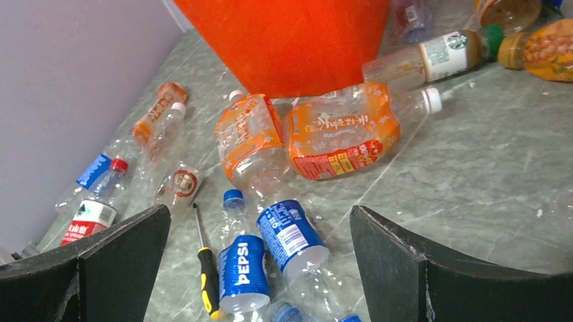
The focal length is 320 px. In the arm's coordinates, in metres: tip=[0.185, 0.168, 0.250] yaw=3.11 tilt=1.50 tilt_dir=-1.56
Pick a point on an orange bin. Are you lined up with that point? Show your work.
Orange bin: at (294, 46)
Spot straight below the gripper: (374, 311)
Error right in the image ≈ -0.028 m
Error up in the image ≈ 0.337 m
Image right, in the arm's axes = (cos(yaw), sin(yaw)) = (cos(3.11), sin(3.11)) = (-1.000, 0.032)
Image up, in the arm's axes = (-sin(yaw), cos(yaw)) = (-0.032, -1.000)
Move = error right × image right + error up × image up = -0.028 × (-1.000, 0.032) + 0.337 × (-0.032, -1.000) = (0.017, -0.338) m
Target = tip + move = (0.185, 0.168) + (0.017, -0.338) = (0.202, -0.170) m
Length of the move = √(0.017² + (-0.338)²) = 0.338 m
Lined up (within 0.02 m)? 0.338 ≥ 0.02, so no
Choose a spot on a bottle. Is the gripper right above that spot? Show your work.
Bottle: at (424, 63)
Spot straight below the gripper: (374, 311)
Error right in the image ≈ 0.127 m
Error up in the image ≈ 0.284 m
Image right, in the arm's axes = (cos(yaw), sin(yaw)) = (cos(3.11), sin(3.11)) = (-1.000, 0.032)
Image up, in the arm's axes = (-sin(yaw), cos(yaw)) = (-0.032, -1.000)
Move = error right × image right + error up × image up = 0.127 × (-1.000, 0.032) + 0.284 × (-0.032, -1.000) = (-0.136, -0.280) m
Target = tip + move = (0.185, 0.168) + (-0.136, -0.280) = (0.049, -0.112) m
Length of the move = √((-0.136)² + (-0.280)²) = 0.311 m
Lined up (within 0.02 m)? 0.311 ≥ 0.02, so no
